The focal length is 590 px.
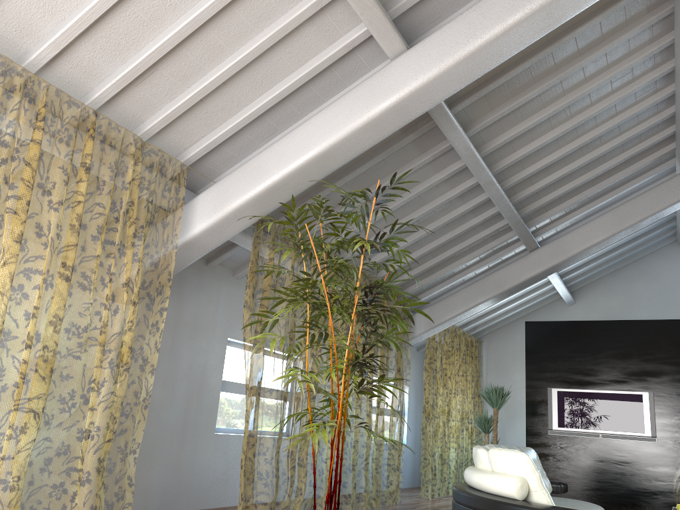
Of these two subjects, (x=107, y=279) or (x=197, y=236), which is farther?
(x=107, y=279)

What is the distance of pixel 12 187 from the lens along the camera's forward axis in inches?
356

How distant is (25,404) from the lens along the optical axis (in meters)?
8.00

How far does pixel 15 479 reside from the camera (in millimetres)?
12480

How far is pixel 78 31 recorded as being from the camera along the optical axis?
3.25 meters

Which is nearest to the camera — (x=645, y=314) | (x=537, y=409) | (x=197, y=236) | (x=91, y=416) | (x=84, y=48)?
(x=84, y=48)

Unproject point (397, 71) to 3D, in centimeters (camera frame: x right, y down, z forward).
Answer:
(38, -120, 385)

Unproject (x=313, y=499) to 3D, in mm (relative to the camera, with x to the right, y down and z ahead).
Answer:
(-349, 3172, 7633)

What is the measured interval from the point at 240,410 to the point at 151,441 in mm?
1399

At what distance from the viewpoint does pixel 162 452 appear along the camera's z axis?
16.7ft

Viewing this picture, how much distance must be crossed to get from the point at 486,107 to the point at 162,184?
5.55 meters

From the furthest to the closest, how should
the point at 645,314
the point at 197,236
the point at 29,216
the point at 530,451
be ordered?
the point at 645,314, the point at 29,216, the point at 530,451, the point at 197,236

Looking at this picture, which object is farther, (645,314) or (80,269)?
(645,314)

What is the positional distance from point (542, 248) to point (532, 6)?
443 cm

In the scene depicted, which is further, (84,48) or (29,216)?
(29,216)

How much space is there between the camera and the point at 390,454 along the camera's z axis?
14352mm

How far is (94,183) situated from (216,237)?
557 centimetres

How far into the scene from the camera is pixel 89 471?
25.0 ft

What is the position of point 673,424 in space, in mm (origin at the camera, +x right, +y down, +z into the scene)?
(4309, 2182, 7604)

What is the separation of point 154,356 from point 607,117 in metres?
6.36

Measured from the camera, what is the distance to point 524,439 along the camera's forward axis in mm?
9967

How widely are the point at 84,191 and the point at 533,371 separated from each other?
12.2 m

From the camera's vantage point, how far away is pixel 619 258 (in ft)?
31.4
